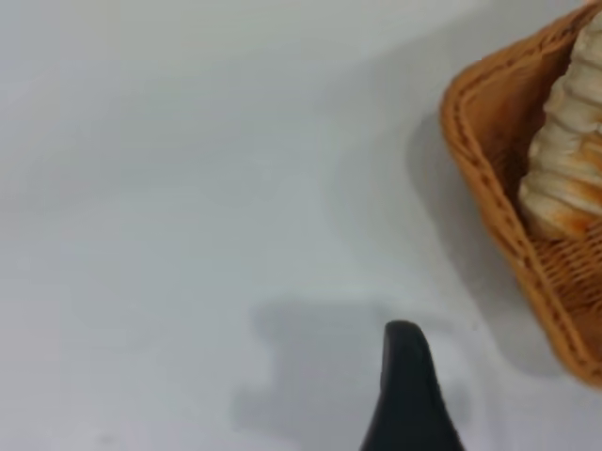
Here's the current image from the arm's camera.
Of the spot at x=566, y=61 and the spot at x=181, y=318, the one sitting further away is the spot at x=181, y=318.
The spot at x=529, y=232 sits 39.6 cm from the camera.
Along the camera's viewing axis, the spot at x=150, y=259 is 43.0 cm out.
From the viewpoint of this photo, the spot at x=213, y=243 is 42.9 cm away.
